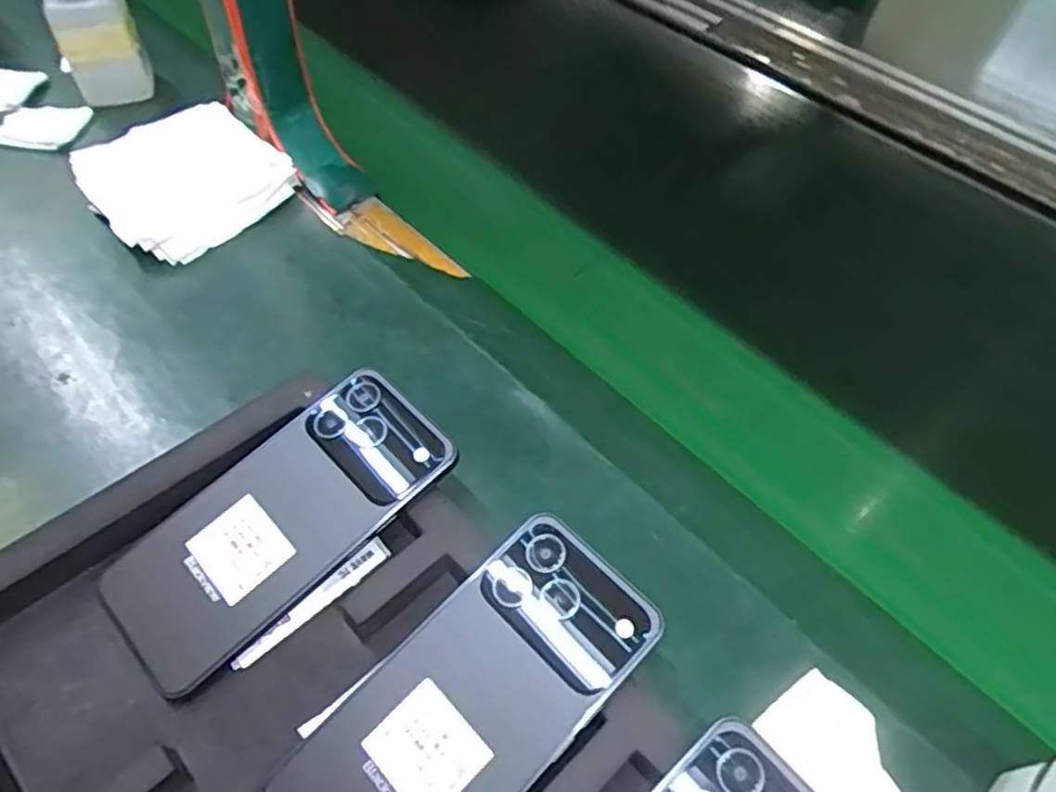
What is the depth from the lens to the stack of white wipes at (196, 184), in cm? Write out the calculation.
Edge pixels: (109, 227), (287, 155)
Physical size across the view ≈ 13.3 cm
Size in pixels = √((287 - 109)² + (227 - 155)²) = 192 px
Focal length ≈ 730 px
Depth = focal length · physical size / size in pixels = 730 · 13.3 / 192 = 50.6 cm
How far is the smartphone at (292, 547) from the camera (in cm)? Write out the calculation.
Edge pixels: (132, 646), (418, 410)
Physical size across the view ≈ 17.2 cm
Size in pixels = √((418 - 132)² + (646 - 410)²) = 371 px
Depth = focal length · physical size / size in pixels = 730 · 17.2 / 371 = 33.8 cm
